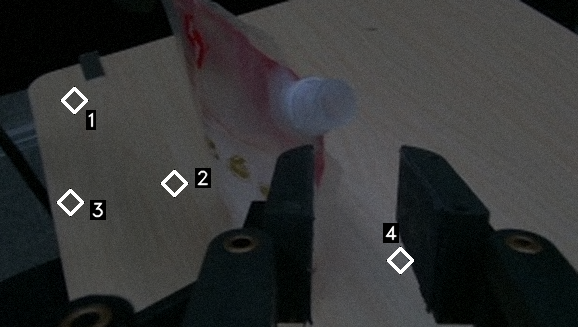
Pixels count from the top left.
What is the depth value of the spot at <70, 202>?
Around 35.8 cm.
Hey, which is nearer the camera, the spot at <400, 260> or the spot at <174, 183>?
Should be the spot at <400, 260>.
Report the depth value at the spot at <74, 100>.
Around 43.7 cm.
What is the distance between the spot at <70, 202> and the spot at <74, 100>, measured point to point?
Close to 13.2 cm.
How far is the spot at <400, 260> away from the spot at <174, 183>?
Best guess: 20.0 cm.
